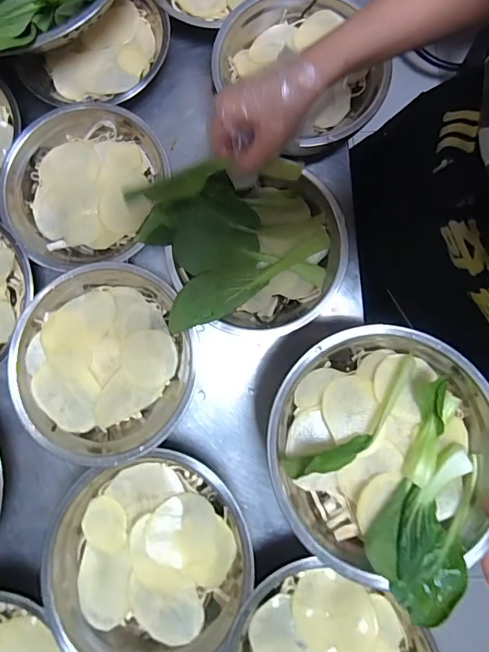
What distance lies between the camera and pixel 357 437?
417mm

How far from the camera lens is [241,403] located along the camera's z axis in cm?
54.3

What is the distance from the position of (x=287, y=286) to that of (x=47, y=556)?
34.5cm

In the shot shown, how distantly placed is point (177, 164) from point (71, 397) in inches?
11.48

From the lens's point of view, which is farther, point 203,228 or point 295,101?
point 203,228

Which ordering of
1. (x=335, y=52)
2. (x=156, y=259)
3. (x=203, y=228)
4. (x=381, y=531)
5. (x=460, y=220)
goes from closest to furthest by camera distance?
(x=335, y=52), (x=460, y=220), (x=381, y=531), (x=203, y=228), (x=156, y=259)

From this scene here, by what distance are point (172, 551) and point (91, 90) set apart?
19.67 inches

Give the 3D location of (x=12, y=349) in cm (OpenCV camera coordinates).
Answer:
(-24.8, 1.2, 48.2)

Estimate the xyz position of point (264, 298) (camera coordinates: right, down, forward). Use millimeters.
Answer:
(21, -43, 500)

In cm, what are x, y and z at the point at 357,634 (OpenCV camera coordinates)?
(9.8, 25.3, 51.1)

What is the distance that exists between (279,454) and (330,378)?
0.256 feet

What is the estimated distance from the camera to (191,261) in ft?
1.556

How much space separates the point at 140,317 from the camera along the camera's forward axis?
0.500 m

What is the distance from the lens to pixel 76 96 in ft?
1.561

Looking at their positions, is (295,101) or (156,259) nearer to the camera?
(295,101)

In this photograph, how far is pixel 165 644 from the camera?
52.5 cm

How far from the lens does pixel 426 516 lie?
16.90 inches

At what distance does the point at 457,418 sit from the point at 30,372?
0.415m

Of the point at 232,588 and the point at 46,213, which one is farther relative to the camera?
the point at 232,588

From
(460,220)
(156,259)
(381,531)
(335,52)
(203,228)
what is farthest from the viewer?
(156,259)

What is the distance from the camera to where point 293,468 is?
0.409m

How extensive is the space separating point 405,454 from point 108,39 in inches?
21.45

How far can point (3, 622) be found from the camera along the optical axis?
51.8cm
